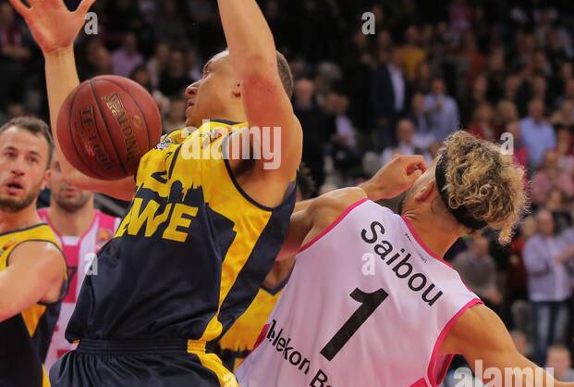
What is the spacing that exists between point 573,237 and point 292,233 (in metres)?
10.4

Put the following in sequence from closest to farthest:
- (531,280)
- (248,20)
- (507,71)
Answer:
(248,20), (531,280), (507,71)

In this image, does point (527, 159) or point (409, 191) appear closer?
point (409, 191)

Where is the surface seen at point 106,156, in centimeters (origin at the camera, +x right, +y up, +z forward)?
(-58, 12, 455)

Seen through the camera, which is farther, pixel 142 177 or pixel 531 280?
pixel 531 280

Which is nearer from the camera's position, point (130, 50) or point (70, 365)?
point (70, 365)

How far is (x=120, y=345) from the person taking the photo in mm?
3986

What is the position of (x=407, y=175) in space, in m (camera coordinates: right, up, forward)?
(0.40, 0.06, 4.78)

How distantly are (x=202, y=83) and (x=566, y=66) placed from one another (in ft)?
47.8

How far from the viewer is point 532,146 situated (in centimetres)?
1606

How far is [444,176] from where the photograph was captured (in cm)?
437

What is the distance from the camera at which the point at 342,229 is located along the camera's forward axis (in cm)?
436

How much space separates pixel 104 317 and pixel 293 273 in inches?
26.3

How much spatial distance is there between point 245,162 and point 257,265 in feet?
1.05

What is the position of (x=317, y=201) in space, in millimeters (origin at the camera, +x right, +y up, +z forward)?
(96, -25, 4457)

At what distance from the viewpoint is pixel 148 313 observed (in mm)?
3983

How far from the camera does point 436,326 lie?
4.29 metres

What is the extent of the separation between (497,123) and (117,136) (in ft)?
39.3

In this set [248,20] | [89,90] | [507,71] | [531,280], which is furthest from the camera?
[507,71]

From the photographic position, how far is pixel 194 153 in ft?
13.5

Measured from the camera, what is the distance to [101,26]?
15984 millimetres

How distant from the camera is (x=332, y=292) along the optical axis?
4.32 m

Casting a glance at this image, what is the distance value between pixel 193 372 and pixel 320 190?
921 cm
